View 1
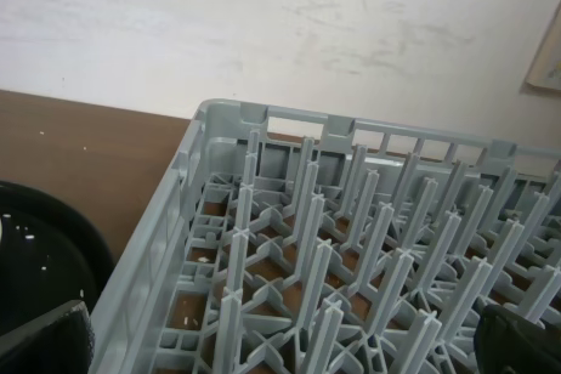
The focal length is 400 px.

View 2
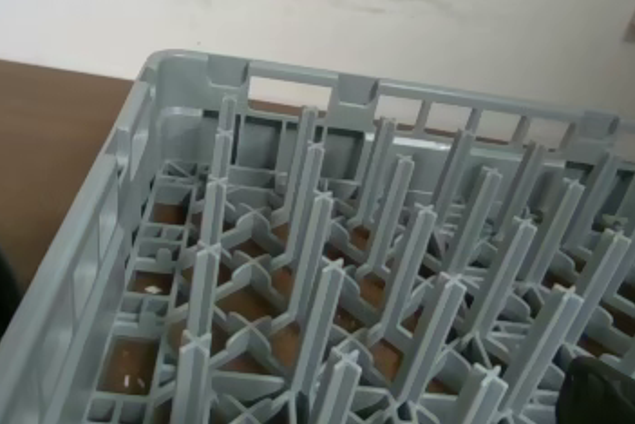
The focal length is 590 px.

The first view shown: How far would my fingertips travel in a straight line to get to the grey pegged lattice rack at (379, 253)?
approx 25.4 centimetres

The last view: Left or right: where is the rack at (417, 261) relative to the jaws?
Right, no doubt.

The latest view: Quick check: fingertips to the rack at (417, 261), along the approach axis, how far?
About 20.8 centimetres, forward only.

